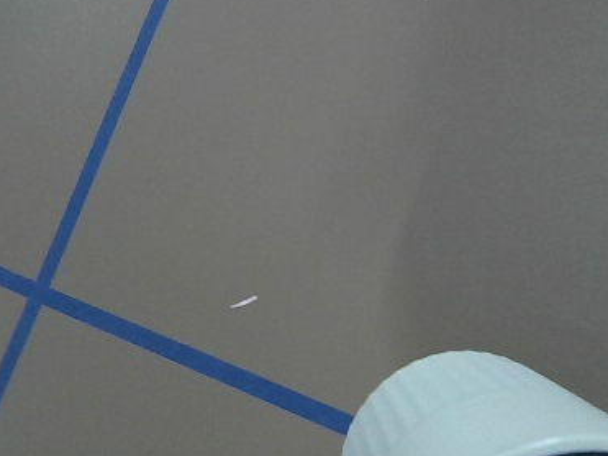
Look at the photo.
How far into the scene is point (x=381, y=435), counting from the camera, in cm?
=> approximately 18.8cm
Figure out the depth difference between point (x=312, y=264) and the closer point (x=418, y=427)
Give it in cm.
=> approximately 20.2cm
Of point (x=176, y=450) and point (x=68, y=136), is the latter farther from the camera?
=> yep
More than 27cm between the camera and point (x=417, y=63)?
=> yep
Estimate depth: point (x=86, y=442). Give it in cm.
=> approximately 39.2cm
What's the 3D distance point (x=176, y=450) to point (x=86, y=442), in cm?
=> approximately 5.1cm
